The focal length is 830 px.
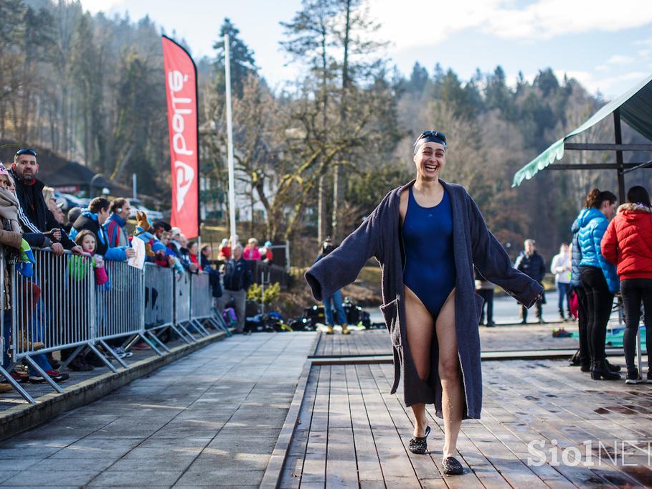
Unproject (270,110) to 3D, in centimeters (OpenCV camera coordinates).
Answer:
(-276, -663, 4114)

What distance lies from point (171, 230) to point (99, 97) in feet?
213

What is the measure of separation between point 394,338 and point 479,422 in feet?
5.10

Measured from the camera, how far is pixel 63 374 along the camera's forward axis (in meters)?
8.00

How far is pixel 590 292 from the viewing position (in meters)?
9.04

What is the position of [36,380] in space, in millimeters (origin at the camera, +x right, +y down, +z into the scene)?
(-2712, 1275, 7811)

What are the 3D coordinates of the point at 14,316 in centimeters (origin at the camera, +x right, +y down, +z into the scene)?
(-252, 58, 673)

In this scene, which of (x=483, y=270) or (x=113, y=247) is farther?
(x=113, y=247)

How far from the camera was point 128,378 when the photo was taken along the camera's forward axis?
9423 millimetres

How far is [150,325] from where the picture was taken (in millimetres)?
12202

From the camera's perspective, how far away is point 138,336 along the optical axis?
11242mm

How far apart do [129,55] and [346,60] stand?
37.8 metres

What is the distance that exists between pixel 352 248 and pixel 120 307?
582 centimetres

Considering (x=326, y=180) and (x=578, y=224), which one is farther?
(x=326, y=180)

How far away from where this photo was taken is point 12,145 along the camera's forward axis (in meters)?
36.3

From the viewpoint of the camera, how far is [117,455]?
5312mm

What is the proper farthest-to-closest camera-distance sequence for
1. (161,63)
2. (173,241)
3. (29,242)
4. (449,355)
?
(161,63), (173,241), (29,242), (449,355)

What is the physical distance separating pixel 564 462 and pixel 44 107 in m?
75.0

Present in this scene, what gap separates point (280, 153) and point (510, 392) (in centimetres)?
3584

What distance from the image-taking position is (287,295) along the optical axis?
32.0 metres

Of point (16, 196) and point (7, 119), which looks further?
point (7, 119)

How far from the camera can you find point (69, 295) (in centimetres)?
813

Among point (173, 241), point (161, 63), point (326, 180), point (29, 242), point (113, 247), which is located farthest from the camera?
point (161, 63)
